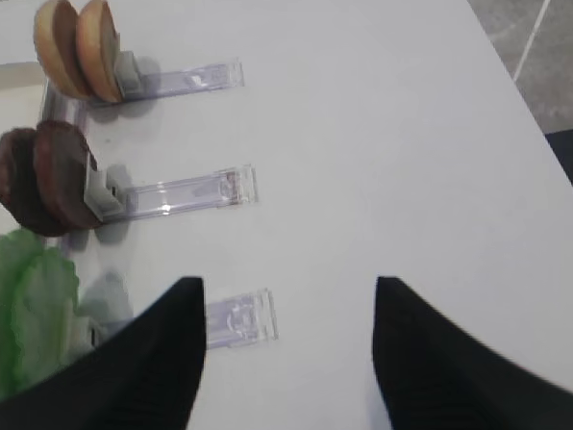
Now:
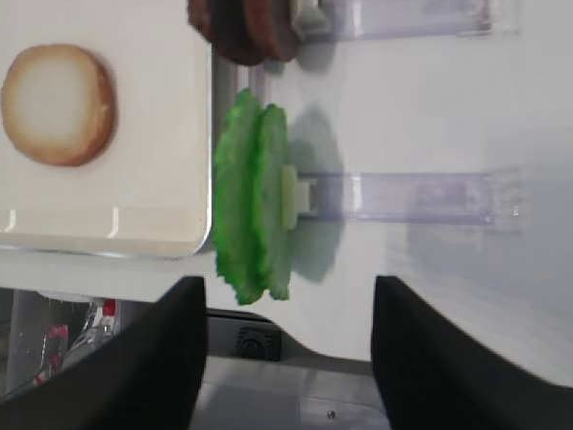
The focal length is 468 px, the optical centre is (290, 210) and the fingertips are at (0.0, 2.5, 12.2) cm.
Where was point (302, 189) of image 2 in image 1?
[80, 322]
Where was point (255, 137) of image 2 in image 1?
[20, 268]
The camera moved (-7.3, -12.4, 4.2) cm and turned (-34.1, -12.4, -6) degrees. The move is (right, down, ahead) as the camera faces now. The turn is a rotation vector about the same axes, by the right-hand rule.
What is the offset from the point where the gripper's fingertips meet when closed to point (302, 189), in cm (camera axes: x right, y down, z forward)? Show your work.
Match in image 1: (80, 322)
Lens distortion: small
Corrected for the turn = (80, 322) rotated by (34.1, 12.4, 6) degrees = (192, 18)
Parallax in y = 18 - 189 = -171 px
Pixels from centre = 18 - 210 = -192 px
Depth = (focal length · move down - pixels from centre · move ahead) / parallax = (468 · (-12.4) - (-192) · 4.2) / (-171) = (-5803.2 - (-806.4)) / (-171) = -4996.8 / (-171) = 29.2 cm
Right of the camera = (x - centre x) · depth / focal length = (302 - 290) · 29.2 / 468 = 0.7 cm
Down from the camera = (y - centre y) · depth / focal length = (189 - 210) · 29.2 / 468 = -1.3 cm
From the fingertips = (right, down, depth) - fingertips = (0.7, -1.3, 29.2) - (0.0, 2.5, 12.2) = (0.7, -3.8, 17.0) cm
Between the fingers? no
